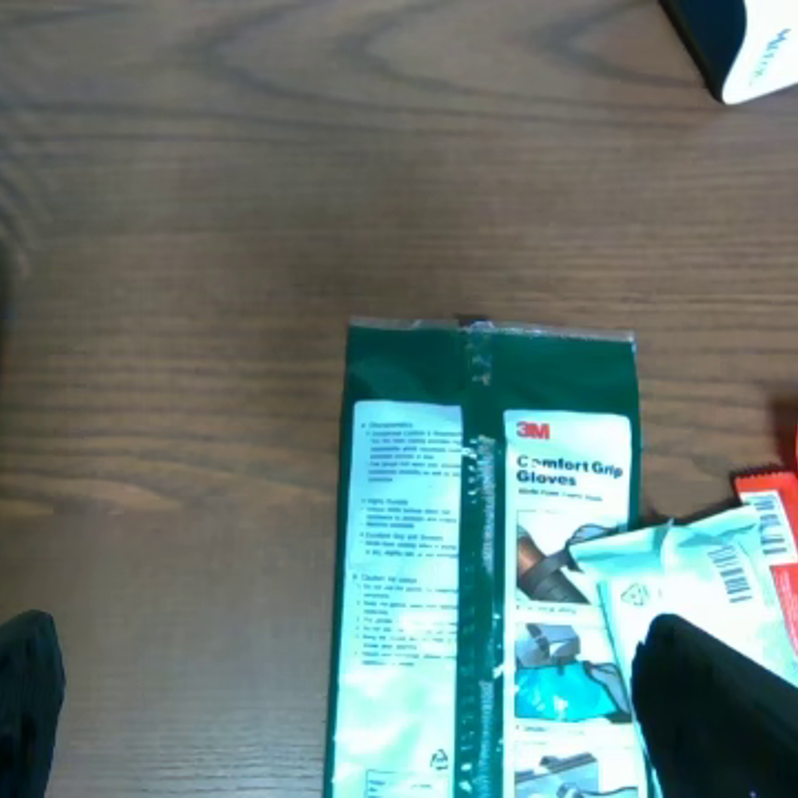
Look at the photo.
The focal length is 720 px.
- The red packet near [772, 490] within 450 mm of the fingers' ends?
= Yes
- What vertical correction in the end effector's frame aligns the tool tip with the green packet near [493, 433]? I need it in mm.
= down: 88
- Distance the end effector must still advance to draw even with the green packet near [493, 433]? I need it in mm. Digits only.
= 221
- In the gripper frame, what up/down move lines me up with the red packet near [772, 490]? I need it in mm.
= down: 107
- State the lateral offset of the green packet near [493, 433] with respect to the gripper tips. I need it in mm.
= right: 70
